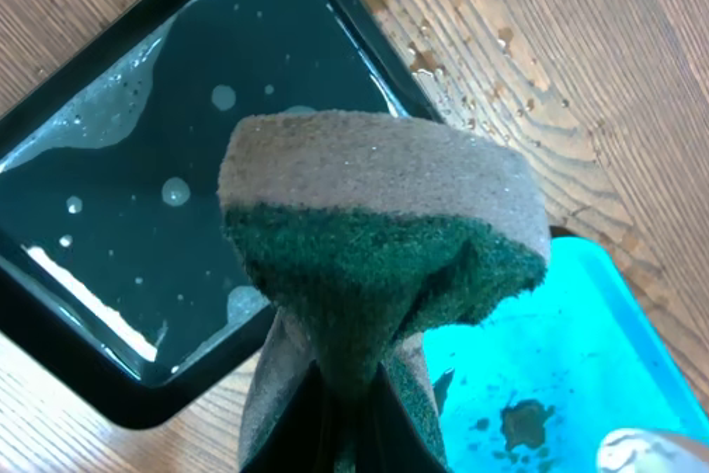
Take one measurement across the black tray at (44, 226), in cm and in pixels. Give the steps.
Actual size ≈ 26.8 cm
Edge pixels: (8, 334), (376, 26)
Size in pixels = √((376 − 8)² + (334 − 26)²) = 480 px
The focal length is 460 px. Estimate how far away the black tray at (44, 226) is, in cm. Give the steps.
Depth = focal length × actual size ÷ size in pixels = 460 × 26.8 ÷ 480 = 25.7 cm
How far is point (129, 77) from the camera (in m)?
0.26
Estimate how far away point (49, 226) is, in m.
0.27
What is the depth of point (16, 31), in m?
0.25
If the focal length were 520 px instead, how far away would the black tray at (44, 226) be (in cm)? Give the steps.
Depth = focal length × actual size ÷ size in pixels = 520 × 26.8 ÷ 480 = 29.0 cm
